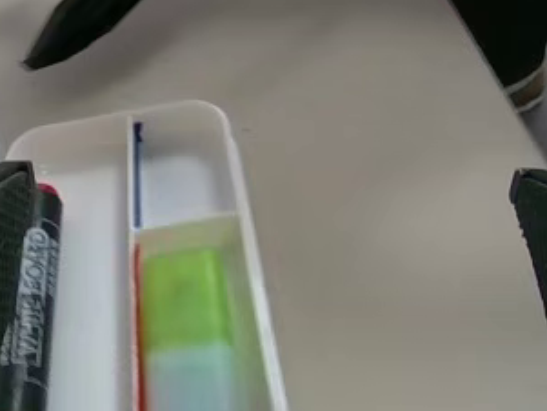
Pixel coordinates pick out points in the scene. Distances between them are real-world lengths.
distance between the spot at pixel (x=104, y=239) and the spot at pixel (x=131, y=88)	8 cm
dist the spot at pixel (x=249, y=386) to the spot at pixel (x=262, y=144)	10 cm
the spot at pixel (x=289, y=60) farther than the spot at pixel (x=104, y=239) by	6 cm
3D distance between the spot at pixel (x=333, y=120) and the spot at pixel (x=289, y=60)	4 cm
